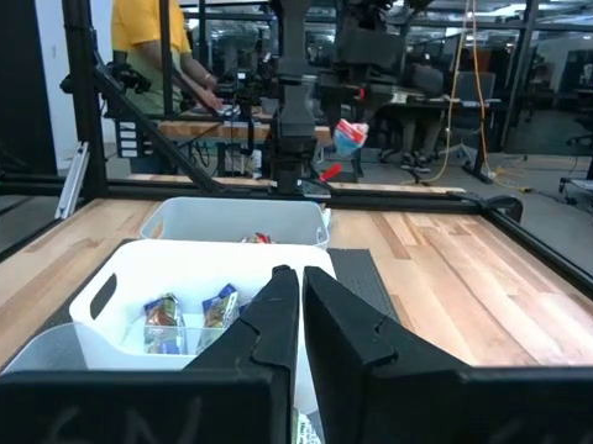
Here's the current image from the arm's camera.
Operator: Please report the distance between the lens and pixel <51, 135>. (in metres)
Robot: 3.01
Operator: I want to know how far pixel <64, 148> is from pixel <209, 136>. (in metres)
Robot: 2.13
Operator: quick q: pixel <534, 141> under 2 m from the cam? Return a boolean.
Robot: False
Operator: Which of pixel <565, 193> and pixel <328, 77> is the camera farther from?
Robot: pixel <565, 193>
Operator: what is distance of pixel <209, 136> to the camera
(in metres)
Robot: 1.63
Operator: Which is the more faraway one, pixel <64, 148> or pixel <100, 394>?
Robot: pixel <64, 148>
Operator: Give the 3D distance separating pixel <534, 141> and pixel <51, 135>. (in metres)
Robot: 4.76
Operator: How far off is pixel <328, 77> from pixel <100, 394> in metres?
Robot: 0.46
